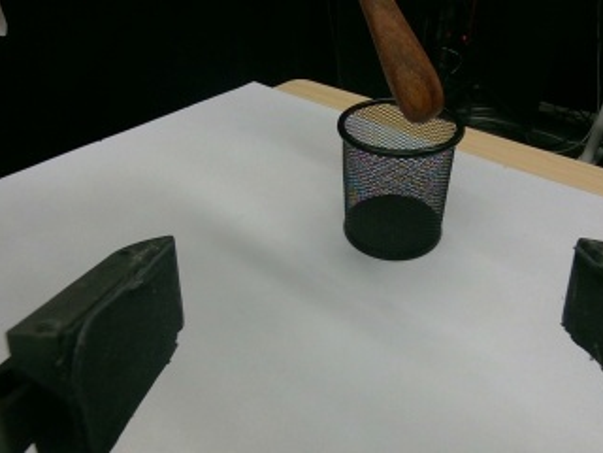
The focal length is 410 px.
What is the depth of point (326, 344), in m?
0.27
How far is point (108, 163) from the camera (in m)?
0.45
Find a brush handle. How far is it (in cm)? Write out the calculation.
Position in the image: (411, 78)
Endpoints: (383, 66), (420, 47)
Size in the image = sqrt((420 - 383)^2 + (66 - 47)^2) = 42 px
Physical size ≈ 2.3 cm
Distance from the camera = focal length * physical size / size in the image = 410 * 2.3 / 42 = 22.5 cm
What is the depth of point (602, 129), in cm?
146.7
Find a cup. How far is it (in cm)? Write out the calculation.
Position in the image: (392, 191)
Endpoints: (344, 172), (448, 190)
Size in the image = sqrt((448 - 344)^2 + (190 - 172)^2) = 106 px
Physical size ≈ 7.7 cm
Distance from the camera = focal length * physical size / size in the image = 410 * 7.7 / 106 = 29.8 cm
